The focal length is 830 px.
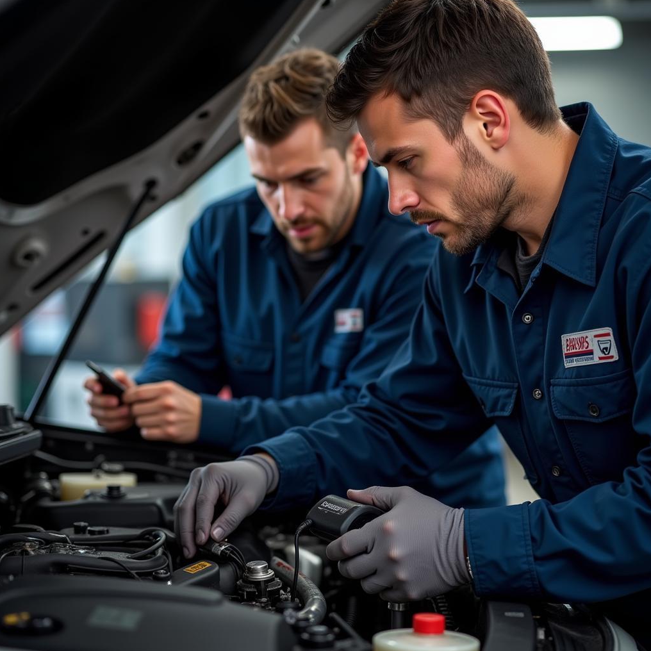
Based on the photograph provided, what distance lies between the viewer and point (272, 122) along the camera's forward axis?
1605mm

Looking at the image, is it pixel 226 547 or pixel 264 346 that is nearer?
pixel 226 547

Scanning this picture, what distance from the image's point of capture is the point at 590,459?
3.67 feet

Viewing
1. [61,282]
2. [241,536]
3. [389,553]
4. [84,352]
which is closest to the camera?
[389,553]

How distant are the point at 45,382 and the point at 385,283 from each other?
730 mm

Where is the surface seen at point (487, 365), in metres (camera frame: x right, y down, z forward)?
(0.24, 0.06, 1.24)

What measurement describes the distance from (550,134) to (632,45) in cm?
535

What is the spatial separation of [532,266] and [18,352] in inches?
214

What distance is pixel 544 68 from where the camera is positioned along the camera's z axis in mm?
1157

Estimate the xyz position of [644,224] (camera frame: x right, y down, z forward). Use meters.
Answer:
(0.40, -0.13, 1.02)

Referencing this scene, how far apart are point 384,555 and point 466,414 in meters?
0.44

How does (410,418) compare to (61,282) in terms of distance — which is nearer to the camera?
(410,418)

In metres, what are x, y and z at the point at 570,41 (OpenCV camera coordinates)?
(1.52, -1.76, 5.10)

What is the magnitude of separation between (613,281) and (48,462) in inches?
44.5

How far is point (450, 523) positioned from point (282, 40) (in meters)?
0.97

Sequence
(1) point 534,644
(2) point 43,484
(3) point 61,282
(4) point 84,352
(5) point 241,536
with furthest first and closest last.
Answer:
(4) point 84,352 → (3) point 61,282 → (2) point 43,484 → (5) point 241,536 → (1) point 534,644

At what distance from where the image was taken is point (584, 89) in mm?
5849

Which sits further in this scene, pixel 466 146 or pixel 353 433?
pixel 353 433

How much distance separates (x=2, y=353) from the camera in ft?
19.3

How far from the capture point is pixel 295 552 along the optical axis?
0.99 meters

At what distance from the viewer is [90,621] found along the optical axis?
722 mm

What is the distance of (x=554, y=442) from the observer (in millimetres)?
1166

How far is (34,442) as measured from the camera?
127 cm
